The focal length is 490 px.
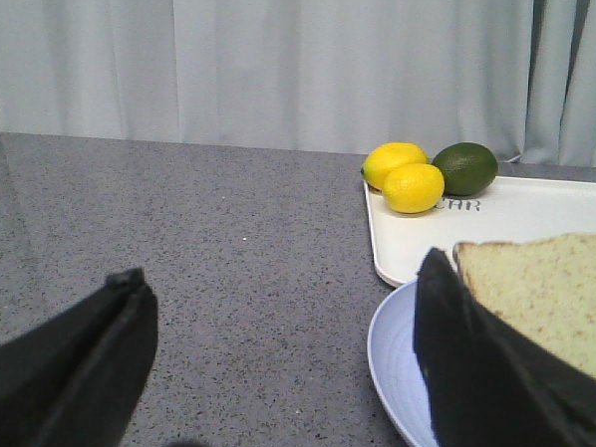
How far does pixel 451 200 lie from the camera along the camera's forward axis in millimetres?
621

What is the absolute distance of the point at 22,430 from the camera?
0.07 m

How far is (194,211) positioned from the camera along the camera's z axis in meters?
0.57

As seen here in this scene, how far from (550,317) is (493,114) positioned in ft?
1.61

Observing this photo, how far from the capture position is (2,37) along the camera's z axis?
70.9cm

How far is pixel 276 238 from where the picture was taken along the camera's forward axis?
20.76 inches

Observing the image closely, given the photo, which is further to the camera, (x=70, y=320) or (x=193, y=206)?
(x=193, y=206)

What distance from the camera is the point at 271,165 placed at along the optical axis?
2.321 feet

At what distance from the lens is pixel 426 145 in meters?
0.76

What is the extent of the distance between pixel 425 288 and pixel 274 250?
0.40 metres

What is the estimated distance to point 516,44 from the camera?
67.0 centimetres

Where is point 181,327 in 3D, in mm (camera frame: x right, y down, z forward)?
(-93, 83, 398)

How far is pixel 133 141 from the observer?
773 mm

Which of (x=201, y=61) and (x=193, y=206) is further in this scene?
(x=201, y=61)

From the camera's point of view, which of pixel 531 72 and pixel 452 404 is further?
pixel 531 72

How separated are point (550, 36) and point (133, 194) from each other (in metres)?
0.59

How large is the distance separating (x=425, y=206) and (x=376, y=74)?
24.4 centimetres

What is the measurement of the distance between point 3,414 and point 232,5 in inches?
27.07

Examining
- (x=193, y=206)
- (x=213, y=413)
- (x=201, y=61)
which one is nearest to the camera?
(x=213, y=413)

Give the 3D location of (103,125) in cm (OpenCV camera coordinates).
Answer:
(-30.6, -15.4, 76.5)

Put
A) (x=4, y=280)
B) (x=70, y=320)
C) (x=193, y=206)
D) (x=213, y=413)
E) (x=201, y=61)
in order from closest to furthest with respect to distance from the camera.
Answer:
1. (x=70, y=320)
2. (x=213, y=413)
3. (x=4, y=280)
4. (x=193, y=206)
5. (x=201, y=61)

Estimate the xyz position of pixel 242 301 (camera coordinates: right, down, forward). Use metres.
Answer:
(-0.048, 0.067, 0.430)

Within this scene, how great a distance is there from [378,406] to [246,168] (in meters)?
0.43
